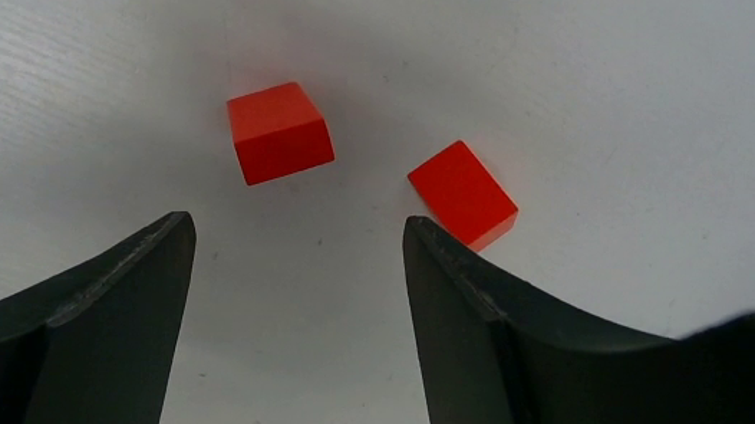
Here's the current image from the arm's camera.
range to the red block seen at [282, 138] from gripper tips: 24 mm.
